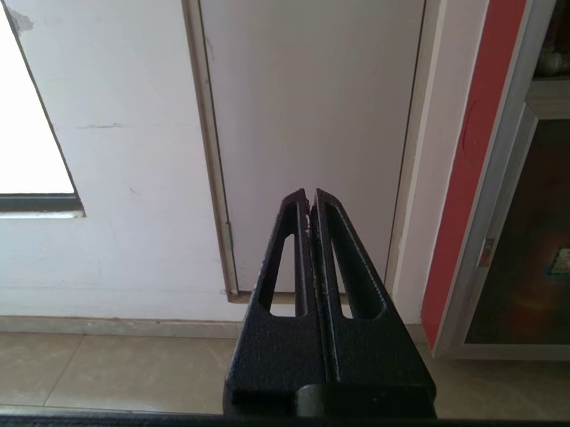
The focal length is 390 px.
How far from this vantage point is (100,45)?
0.931 m

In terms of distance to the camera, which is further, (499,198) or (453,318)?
(453,318)

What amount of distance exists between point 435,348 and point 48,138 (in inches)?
52.48

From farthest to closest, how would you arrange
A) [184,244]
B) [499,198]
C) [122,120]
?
[184,244], [122,120], [499,198]

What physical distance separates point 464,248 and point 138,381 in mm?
1144

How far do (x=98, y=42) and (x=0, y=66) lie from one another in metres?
0.364

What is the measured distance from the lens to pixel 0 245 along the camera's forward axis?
132.1 cm

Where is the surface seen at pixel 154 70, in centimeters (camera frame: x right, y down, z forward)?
(-32.3, -35.4, 95.6)

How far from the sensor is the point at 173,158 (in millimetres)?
1084

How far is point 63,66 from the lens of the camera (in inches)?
38.01

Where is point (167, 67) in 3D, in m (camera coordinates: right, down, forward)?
(-0.288, -0.359, 0.950)

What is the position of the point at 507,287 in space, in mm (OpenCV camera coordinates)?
(582, 195, 1018)

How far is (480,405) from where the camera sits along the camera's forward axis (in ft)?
3.953

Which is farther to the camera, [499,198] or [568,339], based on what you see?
[568,339]

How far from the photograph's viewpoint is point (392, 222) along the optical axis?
3.907 feet

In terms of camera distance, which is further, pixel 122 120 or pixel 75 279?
pixel 75 279

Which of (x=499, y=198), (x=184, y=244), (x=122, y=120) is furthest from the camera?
(x=184, y=244)

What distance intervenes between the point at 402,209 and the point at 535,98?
1.557 feet

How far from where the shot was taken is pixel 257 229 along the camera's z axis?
4.059 ft

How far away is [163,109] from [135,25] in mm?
203

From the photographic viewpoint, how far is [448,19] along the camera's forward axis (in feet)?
2.798

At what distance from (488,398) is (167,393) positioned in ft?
3.427

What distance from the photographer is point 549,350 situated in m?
1.128
